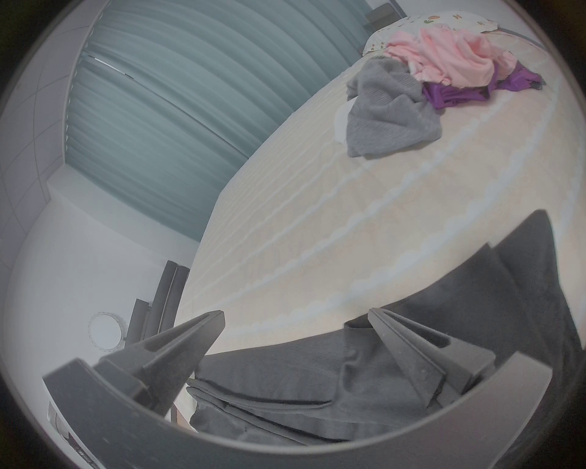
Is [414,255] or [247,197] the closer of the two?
[414,255]

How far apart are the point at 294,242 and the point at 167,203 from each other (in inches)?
82.96

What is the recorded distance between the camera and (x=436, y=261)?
10.6 cm

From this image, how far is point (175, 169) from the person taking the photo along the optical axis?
1319 millimetres

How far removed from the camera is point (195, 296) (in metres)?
0.534

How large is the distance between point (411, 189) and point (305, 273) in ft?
0.552

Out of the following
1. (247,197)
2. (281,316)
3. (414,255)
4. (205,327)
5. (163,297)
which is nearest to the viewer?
(205,327)

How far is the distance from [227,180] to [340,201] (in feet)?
5.032

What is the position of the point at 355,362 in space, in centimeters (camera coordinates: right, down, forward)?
(5.6, 11.4, 11.2)

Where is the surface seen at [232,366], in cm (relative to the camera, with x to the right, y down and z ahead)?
(-10.2, 22.6, 21.3)

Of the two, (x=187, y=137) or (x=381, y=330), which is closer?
(x=381, y=330)

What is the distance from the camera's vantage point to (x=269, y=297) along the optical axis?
0.778 feet

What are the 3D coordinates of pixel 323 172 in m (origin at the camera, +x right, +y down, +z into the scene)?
(0.061, -0.118, 0.288)

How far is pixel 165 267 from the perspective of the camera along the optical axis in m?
1.762

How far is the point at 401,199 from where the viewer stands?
155 millimetres

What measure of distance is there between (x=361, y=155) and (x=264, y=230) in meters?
0.243

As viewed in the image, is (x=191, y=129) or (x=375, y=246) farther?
(x=191, y=129)

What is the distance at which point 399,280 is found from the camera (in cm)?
12.4

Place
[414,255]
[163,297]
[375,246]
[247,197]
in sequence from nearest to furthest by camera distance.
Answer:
[414,255] < [375,246] < [247,197] < [163,297]

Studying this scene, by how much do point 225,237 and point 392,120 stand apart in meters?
0.568

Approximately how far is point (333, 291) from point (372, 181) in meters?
0.152

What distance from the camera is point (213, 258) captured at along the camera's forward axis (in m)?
0.554

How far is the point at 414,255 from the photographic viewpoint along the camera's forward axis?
0.123 metres
